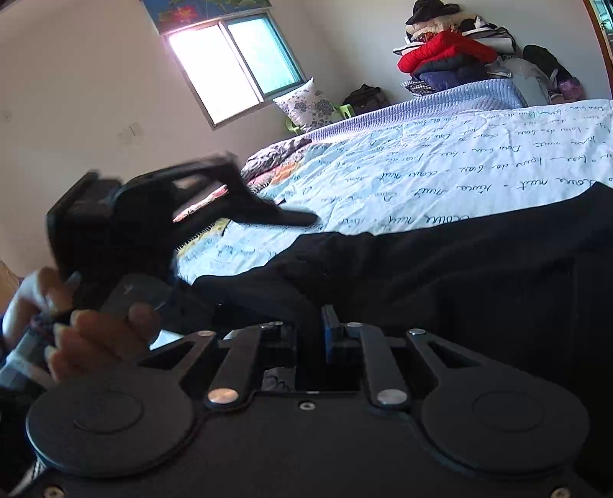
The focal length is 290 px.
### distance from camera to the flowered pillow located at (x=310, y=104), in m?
2.230 m.

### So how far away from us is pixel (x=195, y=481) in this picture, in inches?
1.3 in.

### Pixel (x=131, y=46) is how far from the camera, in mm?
1490 mm.

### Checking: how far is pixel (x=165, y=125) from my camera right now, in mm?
1811 mm.

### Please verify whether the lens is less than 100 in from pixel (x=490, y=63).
Yes.

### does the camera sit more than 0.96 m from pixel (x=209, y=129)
Yes.

